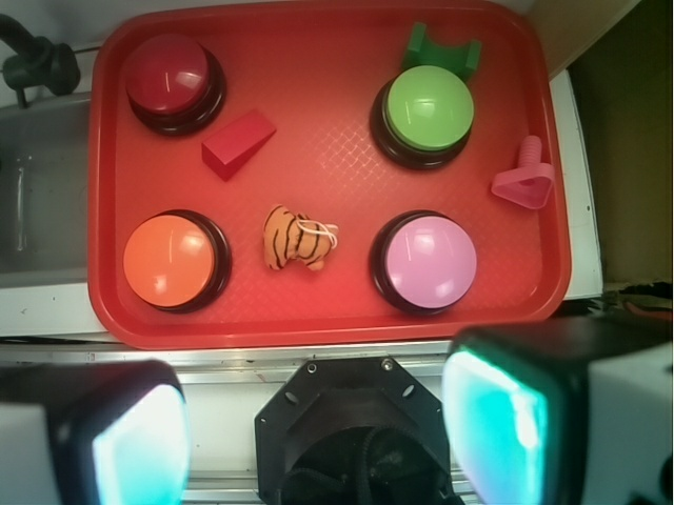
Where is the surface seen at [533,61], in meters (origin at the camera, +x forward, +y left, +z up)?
(0.299, -0.195, 0.180)

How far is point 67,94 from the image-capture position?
306mm

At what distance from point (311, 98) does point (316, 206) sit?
9.6 centimetres

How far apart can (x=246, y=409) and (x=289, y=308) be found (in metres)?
0.093

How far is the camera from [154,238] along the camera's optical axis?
0.259 meters

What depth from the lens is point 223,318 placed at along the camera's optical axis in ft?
0.957

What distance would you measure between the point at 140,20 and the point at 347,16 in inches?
7.25

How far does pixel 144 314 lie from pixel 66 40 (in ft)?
0.892

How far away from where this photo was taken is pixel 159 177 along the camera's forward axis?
0.964ft

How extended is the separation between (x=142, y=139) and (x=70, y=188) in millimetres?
89

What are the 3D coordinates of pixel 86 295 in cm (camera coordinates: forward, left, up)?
(29.9, 20.7, -3.3)

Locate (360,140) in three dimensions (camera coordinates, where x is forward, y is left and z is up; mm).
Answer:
(300, -35, 102)

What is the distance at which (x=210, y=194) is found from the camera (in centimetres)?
29.4

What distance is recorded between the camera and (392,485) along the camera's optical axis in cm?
21.1

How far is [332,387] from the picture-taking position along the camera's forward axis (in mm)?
275

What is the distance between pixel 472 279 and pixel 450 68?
176 millimetres

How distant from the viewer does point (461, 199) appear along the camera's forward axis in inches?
11.79

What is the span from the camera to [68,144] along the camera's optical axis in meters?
0.312
